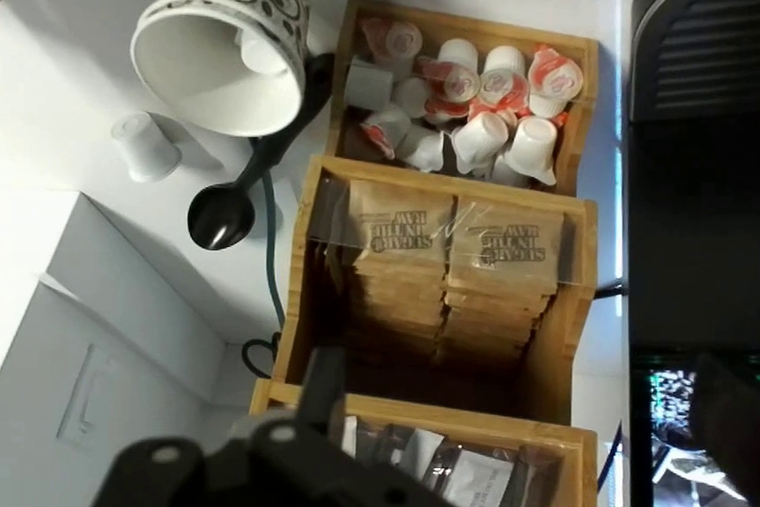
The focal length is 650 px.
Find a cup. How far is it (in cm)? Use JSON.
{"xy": [239, 101], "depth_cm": 38.4}
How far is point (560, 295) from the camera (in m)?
0.40
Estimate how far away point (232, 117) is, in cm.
38.2
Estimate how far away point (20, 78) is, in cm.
55.2
